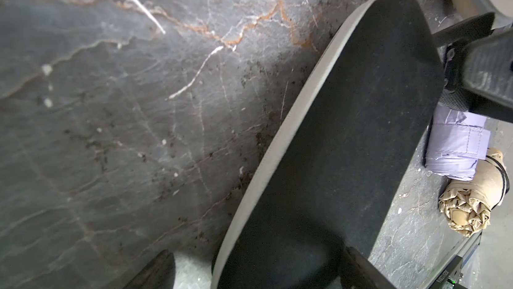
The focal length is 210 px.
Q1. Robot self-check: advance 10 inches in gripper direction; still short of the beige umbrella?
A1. Nope.

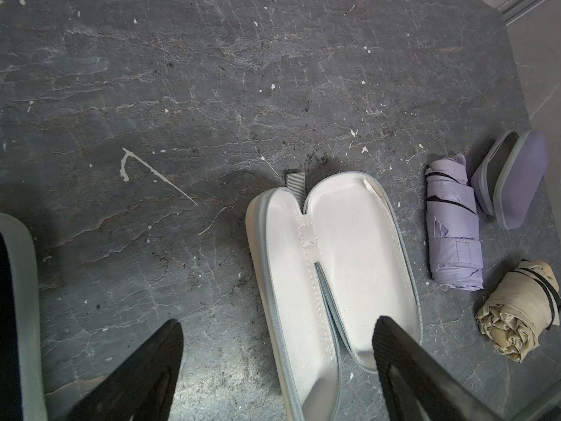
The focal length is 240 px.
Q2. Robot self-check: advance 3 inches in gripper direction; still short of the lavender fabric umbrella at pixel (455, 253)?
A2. Yep.

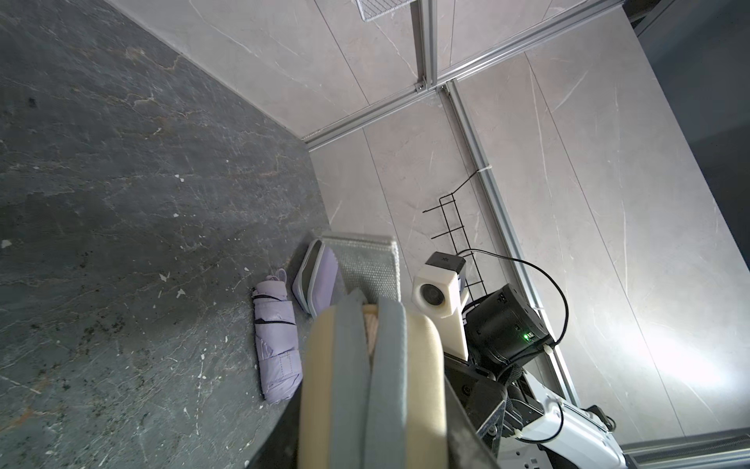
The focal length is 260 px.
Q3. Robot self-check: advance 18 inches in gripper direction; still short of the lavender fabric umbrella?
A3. Nope.

